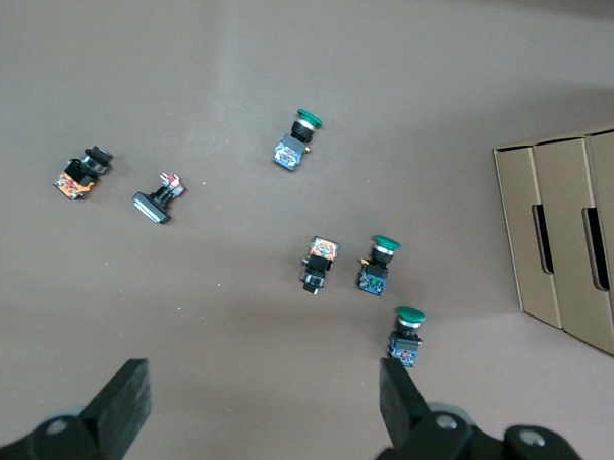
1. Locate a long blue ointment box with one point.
not in frame
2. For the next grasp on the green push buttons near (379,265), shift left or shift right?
right
